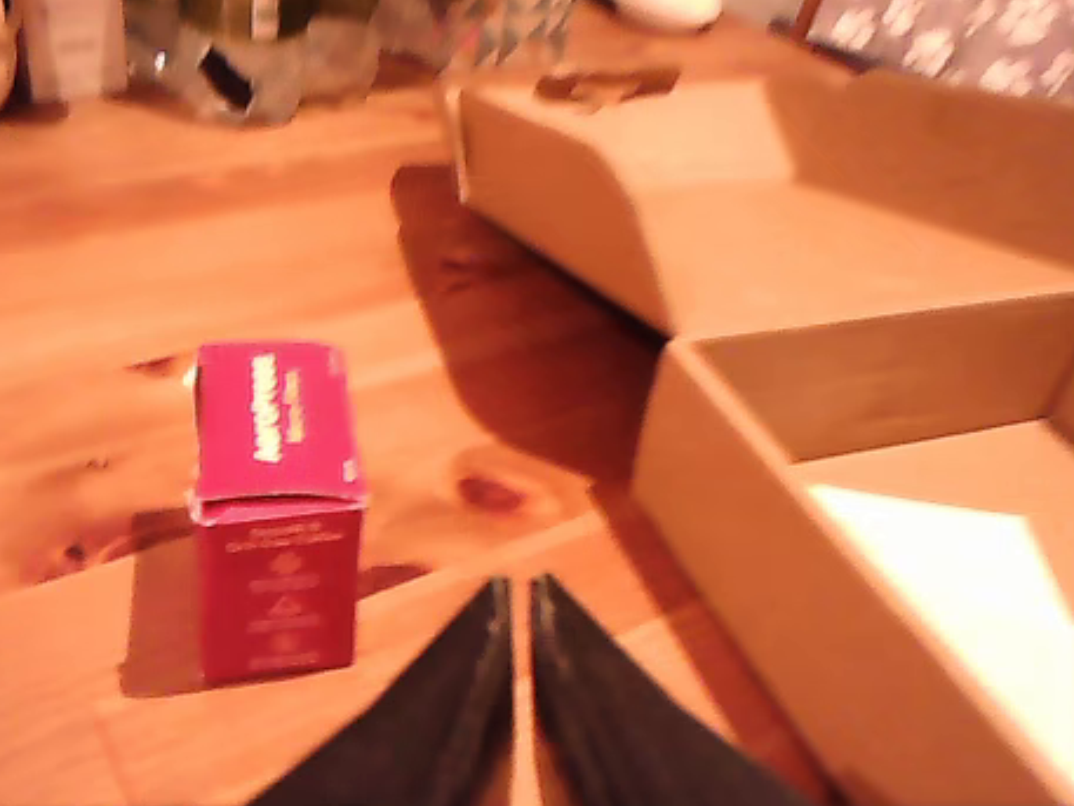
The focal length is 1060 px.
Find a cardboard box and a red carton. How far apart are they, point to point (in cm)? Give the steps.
Cardboard box: pixel (870, 259), depth ≈ 47.2 cm
Red carton: pixel (278, 494), depth ≈ 28.2 cm
Gap across the image ≈ 24.2 cm
Depth gap = 47.2 − 28.2 = 19.0 cm
Total distance = √(gap across the image² + depth gap²) = √(24.2² + 19.0²) = 30.8 cm
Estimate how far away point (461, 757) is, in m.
0.085
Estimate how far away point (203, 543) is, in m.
0.278
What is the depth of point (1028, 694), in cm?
34.0
